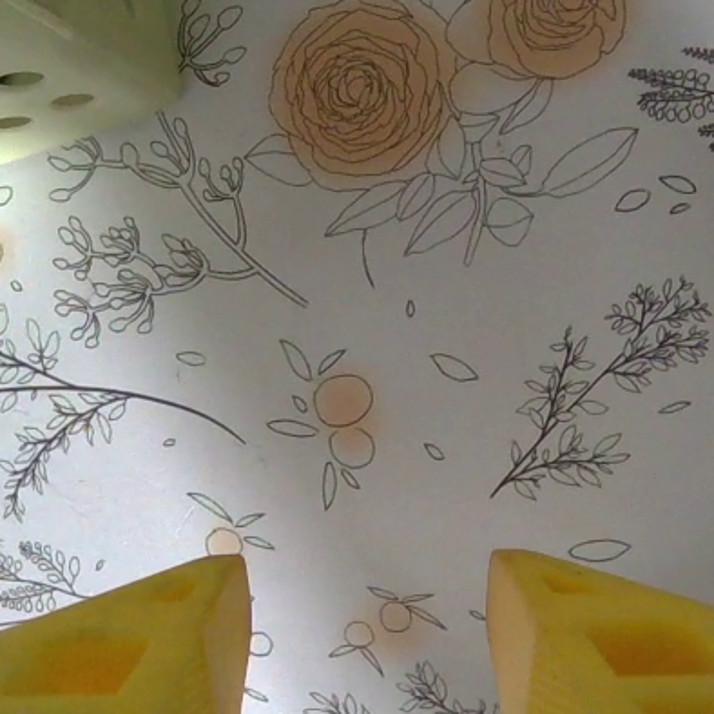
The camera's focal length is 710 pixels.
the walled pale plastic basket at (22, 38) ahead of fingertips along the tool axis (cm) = 4.4
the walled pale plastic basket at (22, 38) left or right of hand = left
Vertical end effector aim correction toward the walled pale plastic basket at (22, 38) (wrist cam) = up
